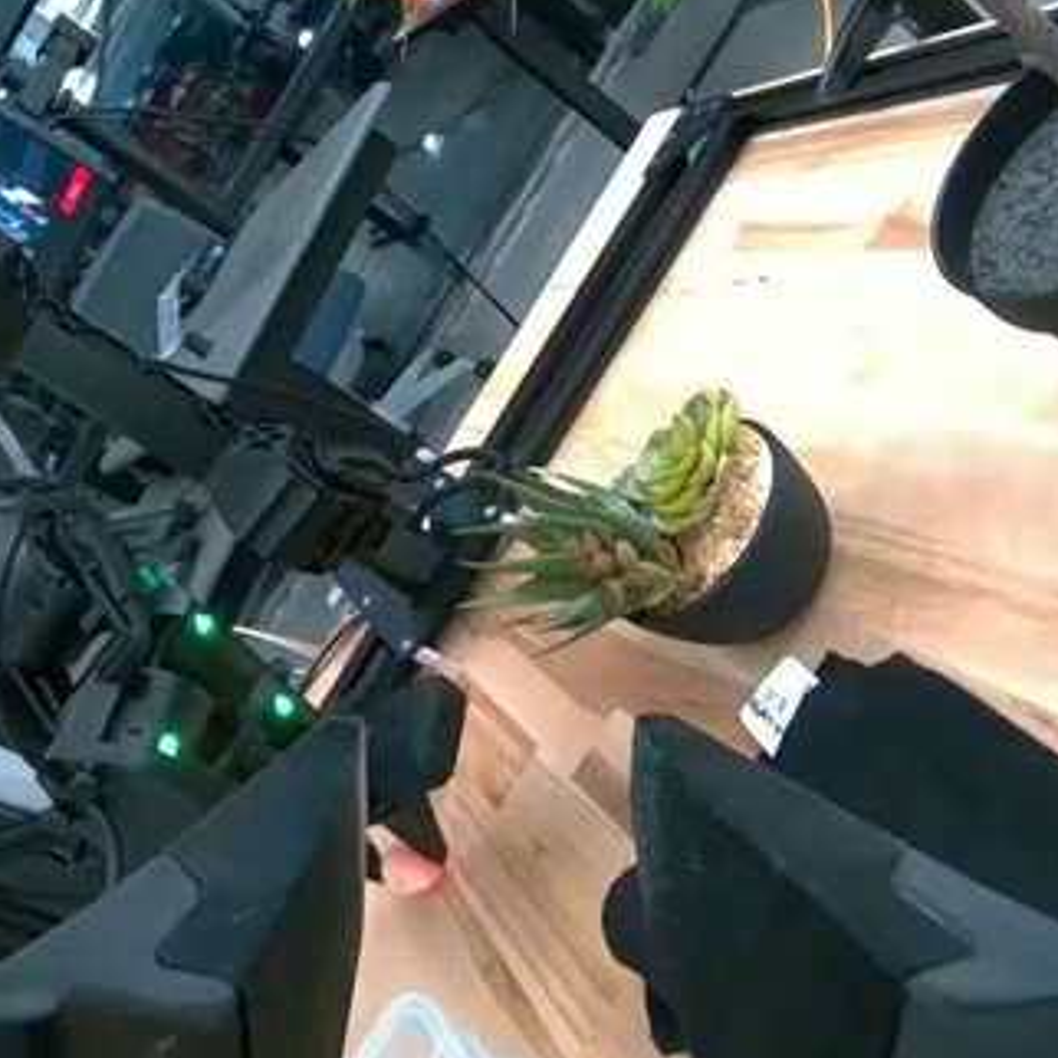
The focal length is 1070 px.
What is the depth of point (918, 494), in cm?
44.2
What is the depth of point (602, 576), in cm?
44.5
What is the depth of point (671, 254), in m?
0.733
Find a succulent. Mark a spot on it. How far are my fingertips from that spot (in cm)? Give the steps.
Where the fingertips would meet: pixel (515, 758), depth ≈ 10.9 cm
Succulent: pixel (671, 478), depth ≈ 45.9 cm
Ahead = object depth - fingertip depth = 45.9 - 10.9 = 35.0 cm
Right of the fingertips ≈ 10.1 cm
Down from the fingertips ≈ -6.1 cm
Straight-line distance = √(ahead² + right² + down²) = √(35.0² + 10.1² + (-6.1)²) = 36.9 cm
